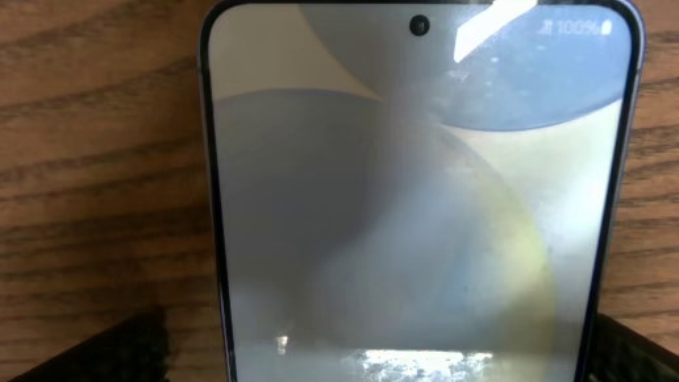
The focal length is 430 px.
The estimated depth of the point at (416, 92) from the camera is 2.9 inches.
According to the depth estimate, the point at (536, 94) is 2.8 inches from the camera.
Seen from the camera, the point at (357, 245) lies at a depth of 3.2 inches.
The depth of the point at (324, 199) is 3.2 inches.
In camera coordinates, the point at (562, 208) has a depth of 3.1 inches.
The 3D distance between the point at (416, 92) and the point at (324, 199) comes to 1.0 inches.
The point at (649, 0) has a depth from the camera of 3.0 inches.
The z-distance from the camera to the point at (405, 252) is 3.2 inches.
